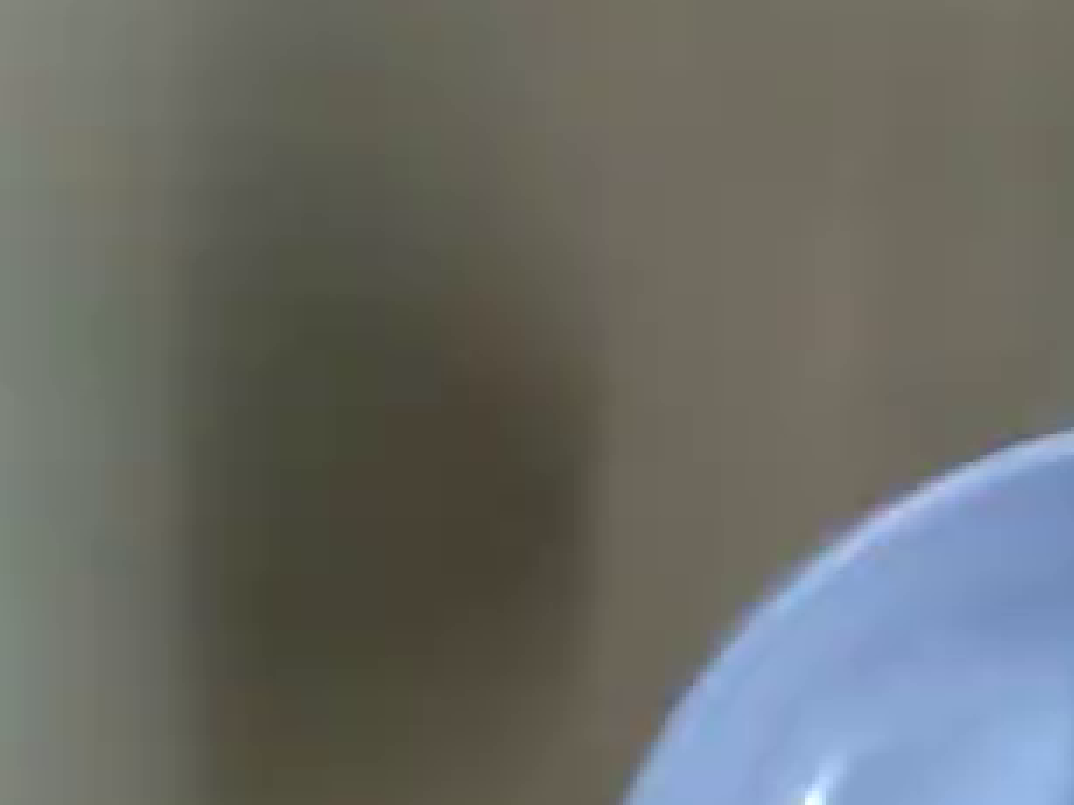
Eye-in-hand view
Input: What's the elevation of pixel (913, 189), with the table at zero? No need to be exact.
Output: Its height is 0 cm.
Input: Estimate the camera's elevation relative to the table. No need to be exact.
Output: The camera is at 28 cm.
